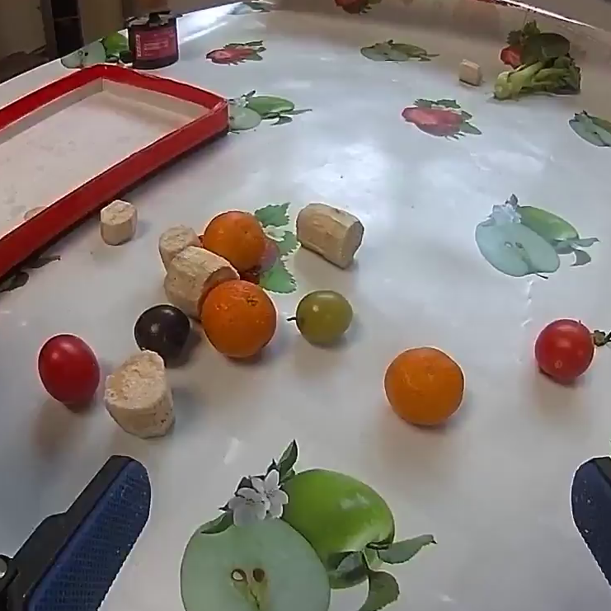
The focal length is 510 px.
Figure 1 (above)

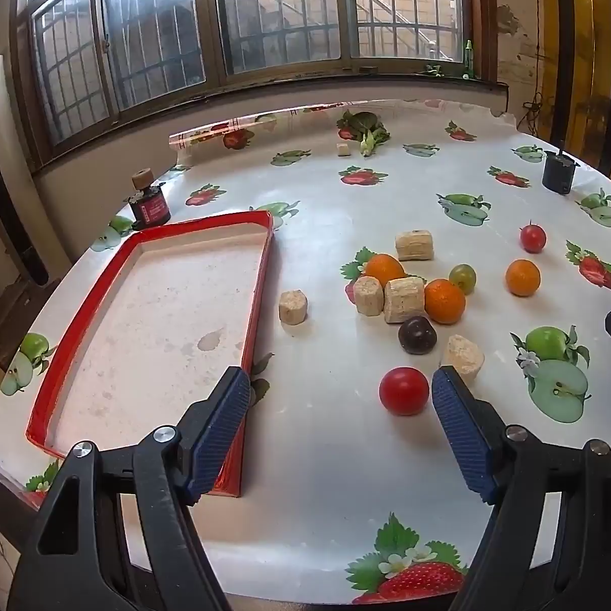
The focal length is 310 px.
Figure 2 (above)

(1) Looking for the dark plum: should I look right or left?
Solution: Right
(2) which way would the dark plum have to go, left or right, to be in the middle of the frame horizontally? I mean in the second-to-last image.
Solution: Right
